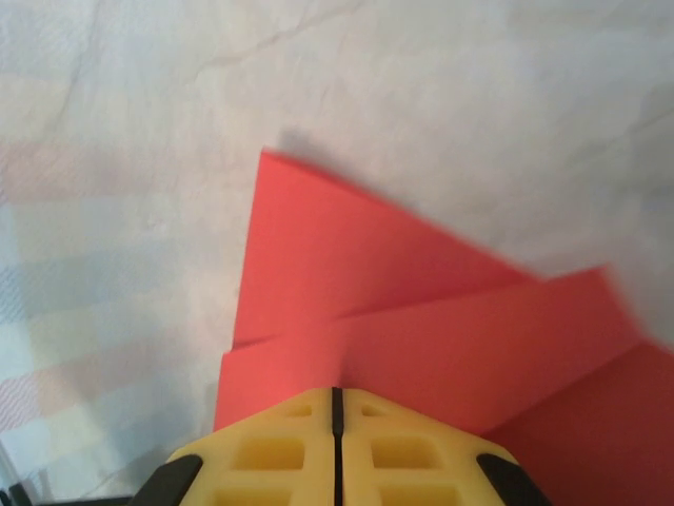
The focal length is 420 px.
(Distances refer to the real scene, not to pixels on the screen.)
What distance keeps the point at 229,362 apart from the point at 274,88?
0.075 meters

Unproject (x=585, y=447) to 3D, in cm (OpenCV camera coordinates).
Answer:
(3.8, 2.9, 6.1)

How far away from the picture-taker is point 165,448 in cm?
17.1

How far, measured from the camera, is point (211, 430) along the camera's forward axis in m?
0.142

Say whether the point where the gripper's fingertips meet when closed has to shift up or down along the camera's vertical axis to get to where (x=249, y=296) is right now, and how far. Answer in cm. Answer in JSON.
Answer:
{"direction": "up", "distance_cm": 2.4}

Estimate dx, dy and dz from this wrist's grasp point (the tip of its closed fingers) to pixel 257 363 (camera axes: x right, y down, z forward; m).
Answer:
(-0.021, -0.006, 0.018)

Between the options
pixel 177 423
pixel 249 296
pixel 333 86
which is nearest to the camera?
pixel 333 86

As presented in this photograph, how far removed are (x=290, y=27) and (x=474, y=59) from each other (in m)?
0.043

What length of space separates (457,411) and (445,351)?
0.037 feet

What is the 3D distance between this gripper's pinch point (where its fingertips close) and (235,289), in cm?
4.6

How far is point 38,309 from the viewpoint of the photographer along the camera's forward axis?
0.898 ft

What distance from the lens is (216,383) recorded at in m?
0.134

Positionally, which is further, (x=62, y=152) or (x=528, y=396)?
(x=62, y=152)

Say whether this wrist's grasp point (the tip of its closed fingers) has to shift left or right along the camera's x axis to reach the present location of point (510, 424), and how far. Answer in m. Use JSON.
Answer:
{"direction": "right", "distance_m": 0.028}

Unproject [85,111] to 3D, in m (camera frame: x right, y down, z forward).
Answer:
(-0.100, -0.058, 0.167)

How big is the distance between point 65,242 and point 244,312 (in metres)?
0.156

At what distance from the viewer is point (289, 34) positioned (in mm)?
88

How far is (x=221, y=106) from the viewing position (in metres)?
0.108

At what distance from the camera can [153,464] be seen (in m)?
0.184

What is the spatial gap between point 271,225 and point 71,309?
18.3 centimetres

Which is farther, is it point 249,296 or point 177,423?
point 177,423

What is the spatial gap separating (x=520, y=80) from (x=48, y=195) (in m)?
0.239

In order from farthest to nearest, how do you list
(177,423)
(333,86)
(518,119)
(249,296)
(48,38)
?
(48,38) > (177,423) > (249,296) > (333,86) > (518,119)

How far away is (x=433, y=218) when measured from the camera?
0.240 ft

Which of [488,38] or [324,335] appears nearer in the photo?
[488,38]

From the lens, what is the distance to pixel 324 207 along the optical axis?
0.290 ft

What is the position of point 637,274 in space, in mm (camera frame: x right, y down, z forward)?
(41, 3, 55)
